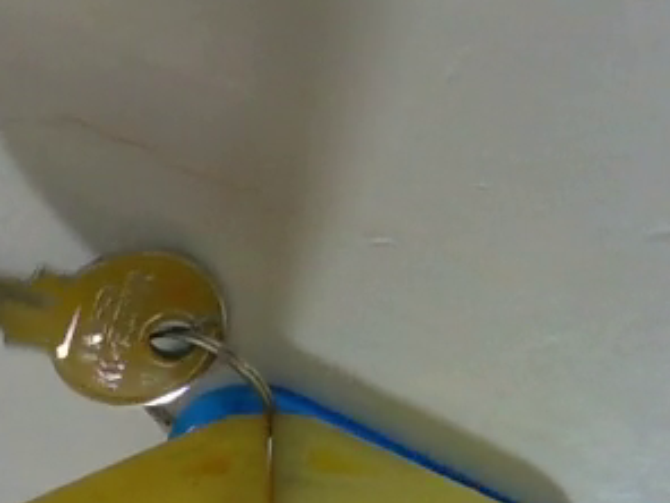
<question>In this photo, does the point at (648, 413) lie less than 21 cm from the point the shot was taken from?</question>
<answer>yes</answer>
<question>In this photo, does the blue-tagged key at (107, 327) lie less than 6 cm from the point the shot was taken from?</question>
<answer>no</answer>
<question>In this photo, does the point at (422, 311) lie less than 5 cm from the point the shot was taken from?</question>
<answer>no</answer>
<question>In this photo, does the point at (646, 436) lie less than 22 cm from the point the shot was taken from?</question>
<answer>yes</answer>
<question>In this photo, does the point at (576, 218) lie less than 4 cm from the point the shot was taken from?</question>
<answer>no</answer>
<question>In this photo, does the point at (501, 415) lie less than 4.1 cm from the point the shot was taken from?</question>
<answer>no</answer>
